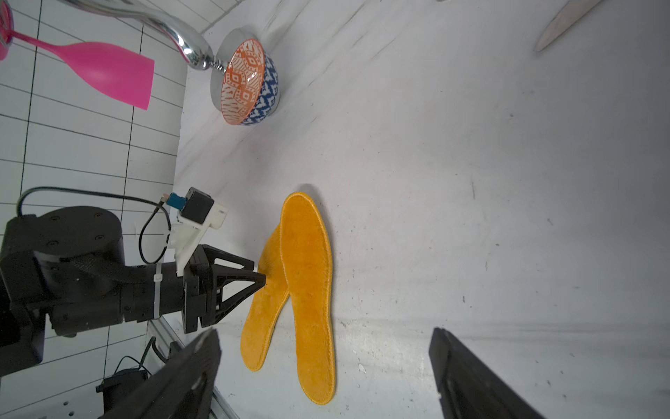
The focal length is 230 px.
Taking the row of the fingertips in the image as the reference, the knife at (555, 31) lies above it.
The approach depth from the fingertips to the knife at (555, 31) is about 15 cm.
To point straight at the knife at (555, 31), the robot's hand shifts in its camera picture up.
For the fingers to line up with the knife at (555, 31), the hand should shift 17 cm right.
